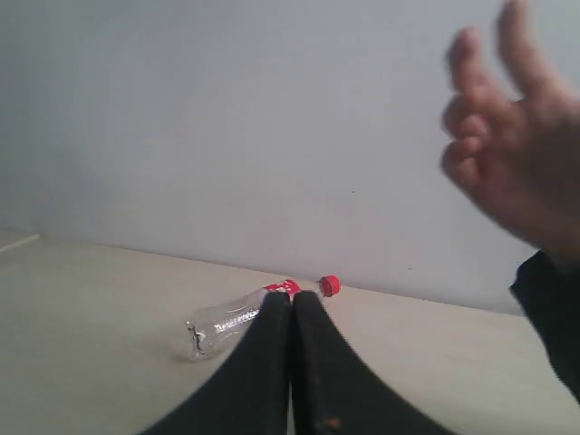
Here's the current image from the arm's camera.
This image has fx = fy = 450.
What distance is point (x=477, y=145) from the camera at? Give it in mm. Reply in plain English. Relative to the camera, point (x=477, y=145) sits at a depth of 259 mm.
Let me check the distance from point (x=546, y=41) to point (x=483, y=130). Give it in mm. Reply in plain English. The 3D distance between point (x=546, y=41) and point (x=483, y=130) comes to 382 mm.
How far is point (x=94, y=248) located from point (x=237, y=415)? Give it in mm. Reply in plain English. The 3D distance between point (x=94, y=248) and point (x=237, y=415) comes to 985 mm.
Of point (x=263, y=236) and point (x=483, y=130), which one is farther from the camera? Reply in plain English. Looking at point (x=483, y=130) and point (x=263, y=236), the one further back is point (x=263, y=236).
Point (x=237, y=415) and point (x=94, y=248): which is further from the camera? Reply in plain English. In this photo, of point (x=237, y=415) and point (x=94, y=248), the more distant one is point (x=94, y=248).
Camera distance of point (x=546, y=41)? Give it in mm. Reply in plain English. The range from the camera to point (x=546, y=41) is 545 mm.
